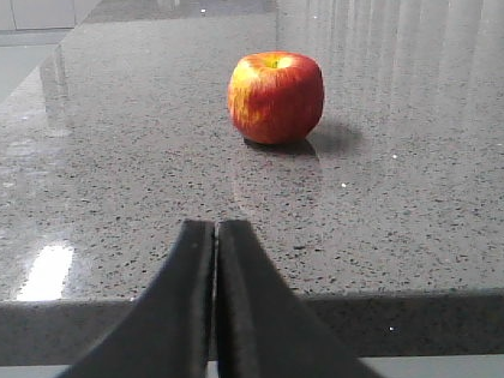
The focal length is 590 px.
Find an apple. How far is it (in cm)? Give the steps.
Location: (275, 95)
Opposite edges: (228, 97), (323, 97)
Size in the image = 323 - 228 = 95 px
Real size ~ 6.8 cm
Depth = focal length * real size / size in the image = 590 * 6.8 / 95 = 42.2 cm
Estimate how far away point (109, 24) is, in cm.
84.2
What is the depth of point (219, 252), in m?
0.11
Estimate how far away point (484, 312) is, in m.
0.29
